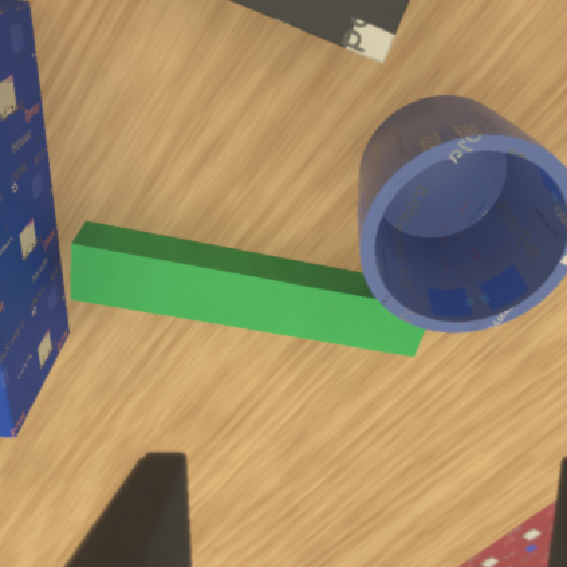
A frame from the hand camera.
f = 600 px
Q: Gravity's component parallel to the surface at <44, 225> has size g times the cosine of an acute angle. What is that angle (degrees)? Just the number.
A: 0
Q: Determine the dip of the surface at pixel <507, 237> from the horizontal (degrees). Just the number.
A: 85
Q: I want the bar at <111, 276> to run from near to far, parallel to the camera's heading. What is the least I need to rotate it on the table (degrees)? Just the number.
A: 80
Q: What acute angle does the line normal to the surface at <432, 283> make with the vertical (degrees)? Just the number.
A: 86
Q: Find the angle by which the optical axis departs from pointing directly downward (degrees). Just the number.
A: 33
